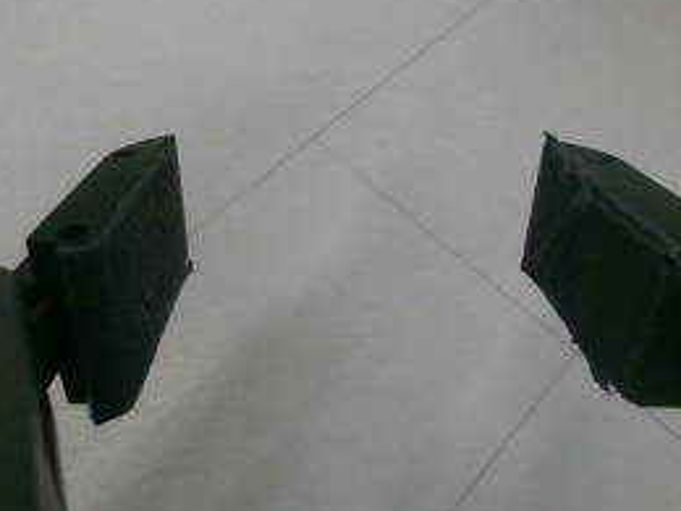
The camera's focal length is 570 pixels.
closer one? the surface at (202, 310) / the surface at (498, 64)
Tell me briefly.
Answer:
It's the surface at (202, 310).
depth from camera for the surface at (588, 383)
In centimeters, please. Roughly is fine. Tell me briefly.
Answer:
Depth: 14 cm.
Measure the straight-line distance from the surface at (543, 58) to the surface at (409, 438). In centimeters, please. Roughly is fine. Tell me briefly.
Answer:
approx 13 cm
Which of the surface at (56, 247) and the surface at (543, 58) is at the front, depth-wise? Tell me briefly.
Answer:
The surface at (56, 247) is closer to the camera.
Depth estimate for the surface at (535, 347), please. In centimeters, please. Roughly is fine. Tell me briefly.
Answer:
Roughly 14 cm from the viewpoint.
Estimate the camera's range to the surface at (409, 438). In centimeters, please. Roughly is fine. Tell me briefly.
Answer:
Close to 13 cm.
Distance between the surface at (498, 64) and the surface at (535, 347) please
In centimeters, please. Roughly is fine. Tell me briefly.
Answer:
The distance is about 10 cm.
